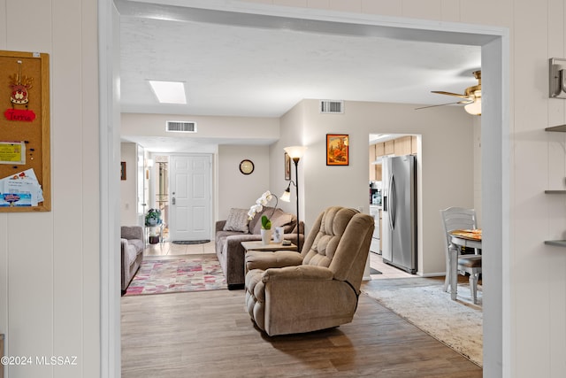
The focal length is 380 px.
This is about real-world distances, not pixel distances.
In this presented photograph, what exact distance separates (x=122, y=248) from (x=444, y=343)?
3.63 metres

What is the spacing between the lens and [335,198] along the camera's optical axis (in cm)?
535

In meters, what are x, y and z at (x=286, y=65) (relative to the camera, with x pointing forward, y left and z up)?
(3.86, -0.04, 1.25)

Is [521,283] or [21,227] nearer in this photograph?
[21,227]

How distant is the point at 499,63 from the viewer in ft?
6.36

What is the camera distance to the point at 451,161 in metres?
5.74

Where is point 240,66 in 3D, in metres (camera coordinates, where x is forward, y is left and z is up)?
(3.89, 0.44, 1.24)

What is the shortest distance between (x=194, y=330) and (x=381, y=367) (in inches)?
66.6

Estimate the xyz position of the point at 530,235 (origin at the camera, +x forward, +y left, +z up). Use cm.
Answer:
(195, -126, -24)

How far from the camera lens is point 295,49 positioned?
3432 millimetres

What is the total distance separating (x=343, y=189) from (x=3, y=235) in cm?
438

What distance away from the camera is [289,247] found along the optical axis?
4.57m

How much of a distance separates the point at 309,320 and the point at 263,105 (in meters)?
3.41

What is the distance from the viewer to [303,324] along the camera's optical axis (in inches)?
129

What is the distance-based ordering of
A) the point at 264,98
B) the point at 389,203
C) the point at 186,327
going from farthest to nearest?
1. the point at 389,203
2. the point at 264,98
3. the point at 186,327

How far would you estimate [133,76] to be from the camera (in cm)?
421

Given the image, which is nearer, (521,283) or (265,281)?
(521,283)

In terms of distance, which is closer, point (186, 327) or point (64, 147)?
point (64, 147)

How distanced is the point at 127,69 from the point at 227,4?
272 cm

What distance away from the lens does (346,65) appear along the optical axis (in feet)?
12.7

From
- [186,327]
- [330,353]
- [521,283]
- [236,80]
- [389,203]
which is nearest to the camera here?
[521,283]

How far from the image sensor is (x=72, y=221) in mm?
1493

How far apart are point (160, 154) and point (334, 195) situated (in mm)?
5607
